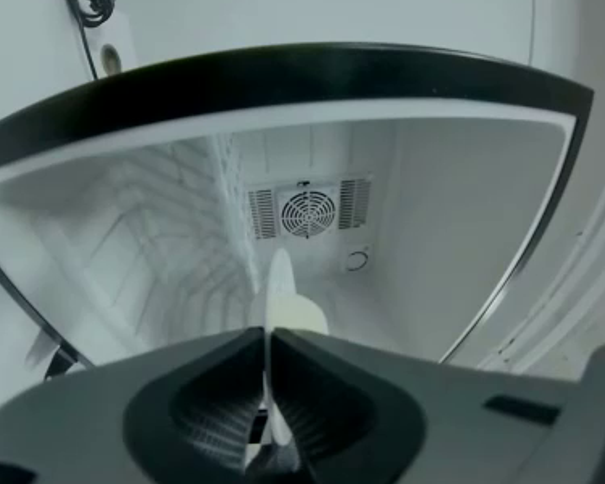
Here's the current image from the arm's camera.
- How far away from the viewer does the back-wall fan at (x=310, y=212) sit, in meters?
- about 0.352 metres
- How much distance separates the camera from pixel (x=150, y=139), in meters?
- about 0.076 metres
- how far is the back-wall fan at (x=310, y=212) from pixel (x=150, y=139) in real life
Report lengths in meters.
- about 0.285 metres
